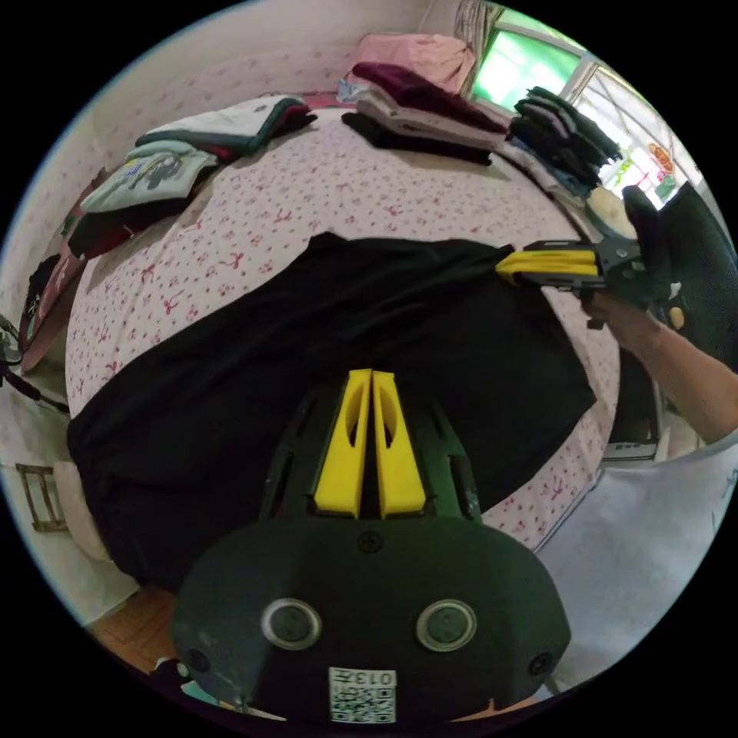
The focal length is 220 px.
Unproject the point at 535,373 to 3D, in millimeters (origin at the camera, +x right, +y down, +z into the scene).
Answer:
(213, -1, 233)

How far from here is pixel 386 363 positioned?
210 millimetres

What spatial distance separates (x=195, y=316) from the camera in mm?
206

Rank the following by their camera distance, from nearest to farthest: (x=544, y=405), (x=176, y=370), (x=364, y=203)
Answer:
(x=176, y=370) < (x=544, y=405) < (x=364, y=203)

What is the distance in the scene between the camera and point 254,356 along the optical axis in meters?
0.197

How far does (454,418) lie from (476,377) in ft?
0.172

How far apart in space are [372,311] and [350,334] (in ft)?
0.112

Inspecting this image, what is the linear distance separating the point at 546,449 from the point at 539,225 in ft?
1.843

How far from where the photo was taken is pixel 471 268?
253 millimetres

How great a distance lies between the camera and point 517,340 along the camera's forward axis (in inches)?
9.47

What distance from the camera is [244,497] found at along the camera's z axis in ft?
0.543

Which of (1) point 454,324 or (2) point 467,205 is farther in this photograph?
(2) point 467,205

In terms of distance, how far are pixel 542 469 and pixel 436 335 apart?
0.235 meters

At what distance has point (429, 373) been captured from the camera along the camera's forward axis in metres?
0.212

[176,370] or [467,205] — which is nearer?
[176,370]

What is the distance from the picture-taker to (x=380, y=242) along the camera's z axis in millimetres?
230

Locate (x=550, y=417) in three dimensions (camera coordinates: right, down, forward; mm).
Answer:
(231, 55, 217)

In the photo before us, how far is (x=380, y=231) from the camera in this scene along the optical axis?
274 mm

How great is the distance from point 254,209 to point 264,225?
0.189 ft

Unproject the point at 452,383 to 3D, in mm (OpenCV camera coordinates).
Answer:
(84, 9, 213)

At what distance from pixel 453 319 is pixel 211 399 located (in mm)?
273

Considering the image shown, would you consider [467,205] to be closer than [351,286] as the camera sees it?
No

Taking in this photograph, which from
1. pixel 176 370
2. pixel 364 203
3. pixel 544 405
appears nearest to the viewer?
pixel 176 370
